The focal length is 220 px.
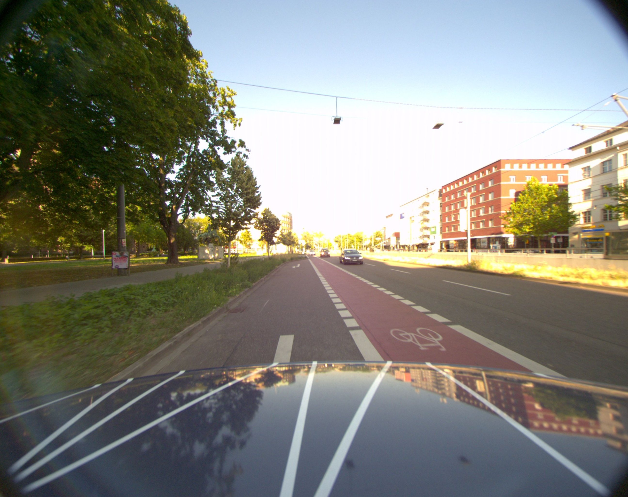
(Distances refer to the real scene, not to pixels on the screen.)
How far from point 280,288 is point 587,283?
430 inches

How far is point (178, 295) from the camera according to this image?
6.81m

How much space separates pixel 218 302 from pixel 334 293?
3989mm

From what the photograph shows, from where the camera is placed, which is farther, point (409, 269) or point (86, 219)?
point (86, 219)

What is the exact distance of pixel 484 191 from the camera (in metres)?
52.5

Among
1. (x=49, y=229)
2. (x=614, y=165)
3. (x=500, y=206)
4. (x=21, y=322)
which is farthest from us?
(x=500, y=206)

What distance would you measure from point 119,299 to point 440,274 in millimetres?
13845

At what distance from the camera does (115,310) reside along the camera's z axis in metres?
5.24

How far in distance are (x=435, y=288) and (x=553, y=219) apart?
1696 inches

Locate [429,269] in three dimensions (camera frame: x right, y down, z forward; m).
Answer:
(7.80, 1.26, 14.99)

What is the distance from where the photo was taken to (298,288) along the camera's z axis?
31.7ft

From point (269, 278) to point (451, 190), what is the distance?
6888cm

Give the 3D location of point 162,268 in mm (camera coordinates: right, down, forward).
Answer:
(-11627, 1324, 16813)

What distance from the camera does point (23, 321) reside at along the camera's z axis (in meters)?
3.98

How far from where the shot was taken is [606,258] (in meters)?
9.97

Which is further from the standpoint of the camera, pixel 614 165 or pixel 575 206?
pixel 575 206

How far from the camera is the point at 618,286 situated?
6.57 metres

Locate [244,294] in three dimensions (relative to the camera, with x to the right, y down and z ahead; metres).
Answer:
(-2.65, 1.61, 8.30)

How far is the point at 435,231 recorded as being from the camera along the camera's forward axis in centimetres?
7229

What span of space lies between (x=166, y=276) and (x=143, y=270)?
17.5 ft

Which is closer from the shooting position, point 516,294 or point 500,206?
point 516,294

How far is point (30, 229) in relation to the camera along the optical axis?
48.5ft

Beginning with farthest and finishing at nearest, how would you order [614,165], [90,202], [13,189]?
[614,165] → [90,202] → [13,189]
